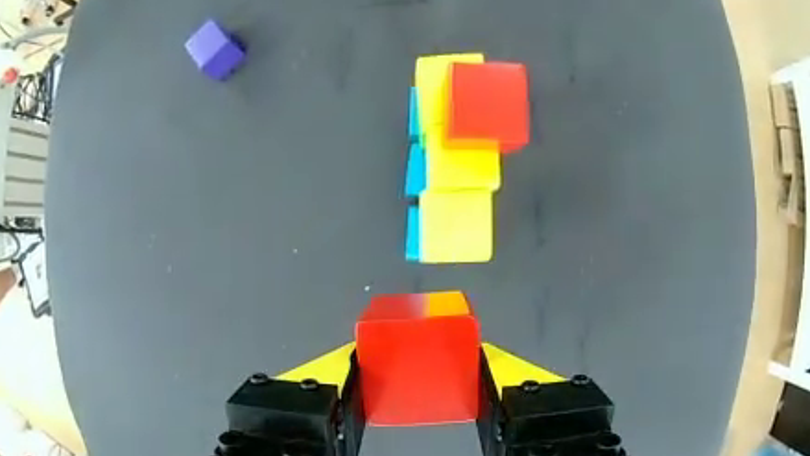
[request] How far back from the lens is the bare yellow cube at column 452, row 218?
Options: 0.076 m | 0.035 m | 0.164 m | 0.358 m
[reply] 0.164 m
[request] Measure the width of the square-edged red cube at column 486, row 91 from the image.
Options: 0.030 m | 0.065 m | 0.142 m | 0.014 m
[reply] 0.030 m
[request] How wide must the gripper open to fit around the bare yellow cube at column 452, row 218?
Options: 0.050 m | 0.141 m | 0.030 m | 0.084 m
[reply] 0.030 m
[request] Out of the purple cube at column 214, row 52 and the square-edged red cube at column 486, row 91, which is closer in?
Options: the square-edged red cube | the purple cube
[reply] the square-edged red cube
